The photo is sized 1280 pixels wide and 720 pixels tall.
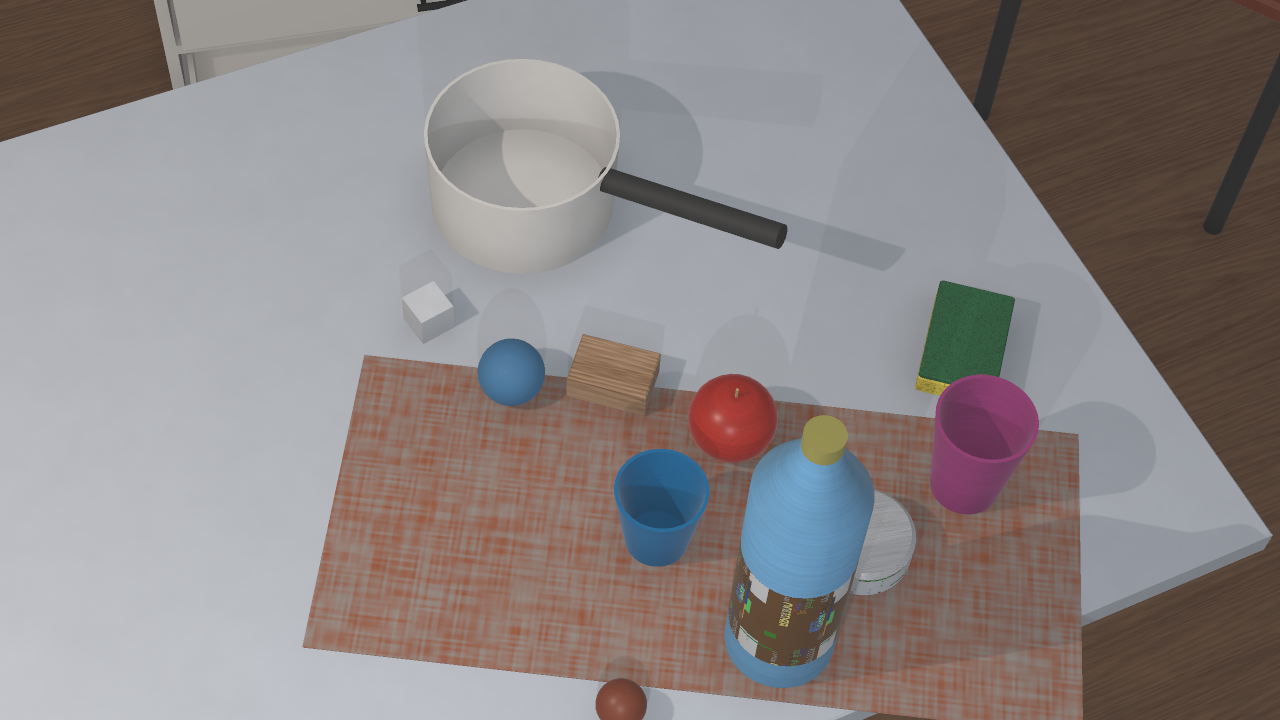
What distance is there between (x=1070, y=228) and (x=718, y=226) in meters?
1.390

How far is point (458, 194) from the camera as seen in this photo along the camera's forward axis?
1.776 m

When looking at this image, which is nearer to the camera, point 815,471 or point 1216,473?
point 815,471

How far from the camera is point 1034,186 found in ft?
10.049

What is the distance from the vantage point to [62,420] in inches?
68.63

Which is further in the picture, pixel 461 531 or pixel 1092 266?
pixel 1092 266

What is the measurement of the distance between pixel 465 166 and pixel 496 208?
0.495ft

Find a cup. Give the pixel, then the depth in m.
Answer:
(660, 504), 1.709 m

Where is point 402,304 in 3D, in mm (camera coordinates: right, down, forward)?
(-204, -48, 1796)

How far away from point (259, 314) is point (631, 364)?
329 millimetres

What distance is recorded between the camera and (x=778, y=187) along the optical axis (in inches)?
75.29

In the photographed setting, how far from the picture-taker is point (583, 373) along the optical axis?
5.759ft

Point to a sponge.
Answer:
[964,336]

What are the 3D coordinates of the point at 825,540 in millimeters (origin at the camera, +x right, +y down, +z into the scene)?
(128, 125, 1441)

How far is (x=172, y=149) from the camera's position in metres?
1.906

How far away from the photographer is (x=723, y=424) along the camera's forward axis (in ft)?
5.567

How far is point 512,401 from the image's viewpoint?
1.740 meters

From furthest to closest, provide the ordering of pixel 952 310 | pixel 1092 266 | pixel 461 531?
pixel 1092 266 → pixel 952 310 → pixel 461 531

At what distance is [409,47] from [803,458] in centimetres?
75.4
